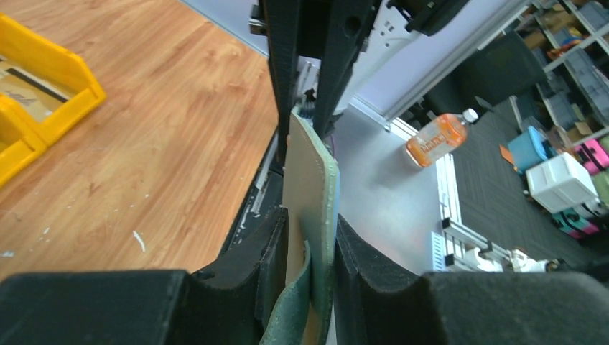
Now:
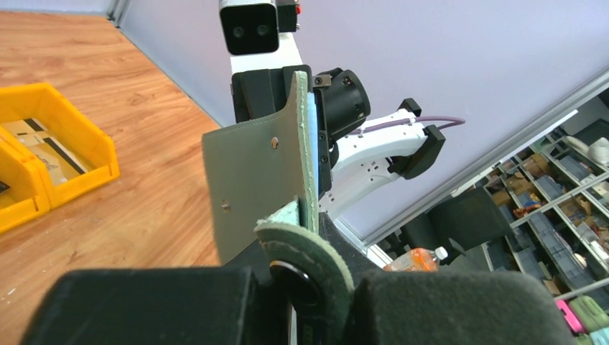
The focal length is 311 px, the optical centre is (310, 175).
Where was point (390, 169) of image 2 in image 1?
[408, 28]
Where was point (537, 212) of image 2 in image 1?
[576, 49]
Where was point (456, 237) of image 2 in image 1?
[483, 94]
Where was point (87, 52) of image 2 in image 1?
out of view
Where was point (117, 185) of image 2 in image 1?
[109, 107]
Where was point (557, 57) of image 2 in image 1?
out of view
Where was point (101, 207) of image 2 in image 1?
[101, 134]
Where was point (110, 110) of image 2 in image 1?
[70, 20]
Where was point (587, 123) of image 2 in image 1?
out of view
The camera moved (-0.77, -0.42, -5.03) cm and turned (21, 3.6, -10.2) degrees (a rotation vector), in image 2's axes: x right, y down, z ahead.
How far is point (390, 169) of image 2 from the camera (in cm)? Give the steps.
In image 1: (408, 28)
Lens distortion: small
Without the rotation = (408, 28) rotated by (-21, -3.6, 10.2) degrees = (392, 168)
Disparity in x = 392 - 390 = 2 px, too small to triangulate
Estimated depth: about 54.3 cm
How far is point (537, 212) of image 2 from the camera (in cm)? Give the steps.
In image 1: (576, 49)
Lens distortion: small
Without the rotation = (576, 49) rotated by (-21, -3.6, 10.2) degrees = (539, 213)
Disparity in x = 539 - 537 = 2 px, too small to triangulate
Estimated depth: about 446.1 cm
